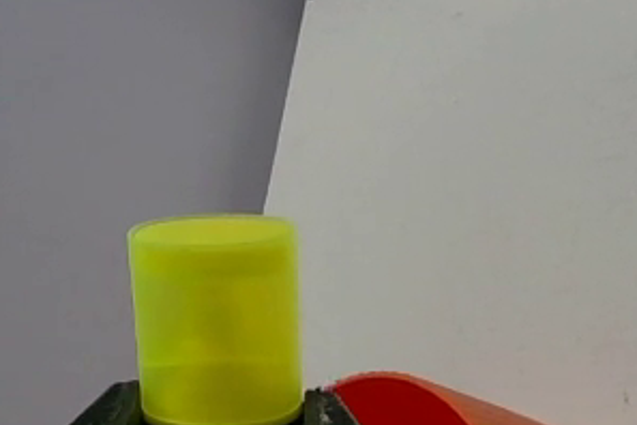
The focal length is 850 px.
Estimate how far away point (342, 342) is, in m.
0.462
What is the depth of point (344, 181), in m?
0.508
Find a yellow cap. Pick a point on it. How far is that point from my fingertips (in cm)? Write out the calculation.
Where the fingertips would meet: at (225, 406), depth ≈ 14.9 cm
Yellow cap: at (217, 335), depth ≈ 12.8 cm
Forward = object depth − fingertip depth = 12.8 − 14.9 = -2.1 cm
Right of the fingertips ≈ 0.0 cm
Down from the fingertips ≈ -1.3 cm
Distance = √(forward² + right² + down²) = √((-2.1)² + 0.0² + (-1.3)²) = 2.5 cm
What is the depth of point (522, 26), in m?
0.412
